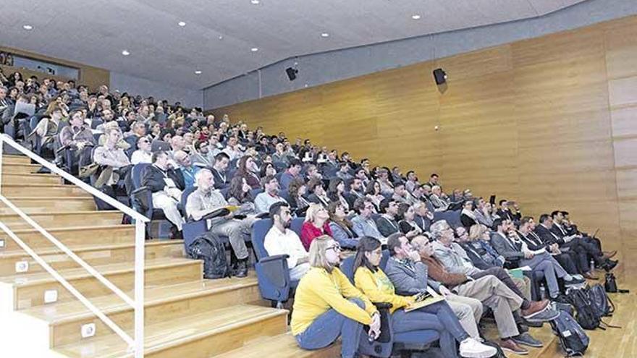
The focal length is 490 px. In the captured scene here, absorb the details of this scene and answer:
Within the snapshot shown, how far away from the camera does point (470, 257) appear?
4.68m

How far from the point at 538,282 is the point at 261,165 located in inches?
134

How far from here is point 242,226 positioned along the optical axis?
368 cm

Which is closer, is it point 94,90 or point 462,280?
point 462,280

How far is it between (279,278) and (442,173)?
6266 mm

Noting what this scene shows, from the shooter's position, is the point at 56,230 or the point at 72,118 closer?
the point at 56,230

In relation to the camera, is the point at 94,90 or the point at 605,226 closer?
the point at 605,226

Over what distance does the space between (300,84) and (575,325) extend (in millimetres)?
8065

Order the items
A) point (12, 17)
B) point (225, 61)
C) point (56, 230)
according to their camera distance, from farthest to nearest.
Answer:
point (225, 61) → point (12, 17) → point (56, 230)

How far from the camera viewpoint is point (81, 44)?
8.94m

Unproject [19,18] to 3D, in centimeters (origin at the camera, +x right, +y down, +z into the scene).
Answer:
(-471, -253, 778)

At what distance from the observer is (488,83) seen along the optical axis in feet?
27.8

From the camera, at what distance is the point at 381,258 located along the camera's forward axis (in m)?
3.53

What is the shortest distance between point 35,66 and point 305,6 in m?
5.97

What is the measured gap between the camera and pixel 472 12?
301 inches

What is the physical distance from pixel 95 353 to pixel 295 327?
1017 mm

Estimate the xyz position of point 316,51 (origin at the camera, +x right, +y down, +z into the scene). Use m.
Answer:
(-0.04, -2.55, 9.89)

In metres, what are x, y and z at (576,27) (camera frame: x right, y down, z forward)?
(4.02, -2.37, 7.68)

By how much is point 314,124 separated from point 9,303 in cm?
850

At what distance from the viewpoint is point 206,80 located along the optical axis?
11.7 m

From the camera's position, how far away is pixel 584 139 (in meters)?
7.52

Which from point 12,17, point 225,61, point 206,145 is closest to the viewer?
point 206,145

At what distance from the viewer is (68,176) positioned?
98.3 inches
